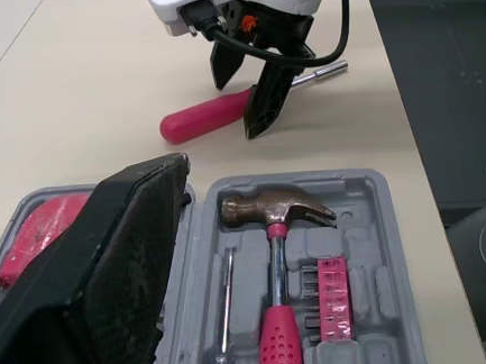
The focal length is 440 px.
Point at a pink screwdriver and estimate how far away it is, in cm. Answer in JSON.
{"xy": [188, 124], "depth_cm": 33.6}
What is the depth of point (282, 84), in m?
0.32
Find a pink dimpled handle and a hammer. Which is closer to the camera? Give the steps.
Pink dimpled handle: pixel (281, 345), depth ≈ 22.1 cm
Hammer: pixel (275, 208), depth ≈ 27.9 cm
Compare the depths: 22.1 < 27.9
Closer to the camera: pink dimpled handle
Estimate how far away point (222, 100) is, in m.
0.35
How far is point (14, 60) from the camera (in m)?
0.44
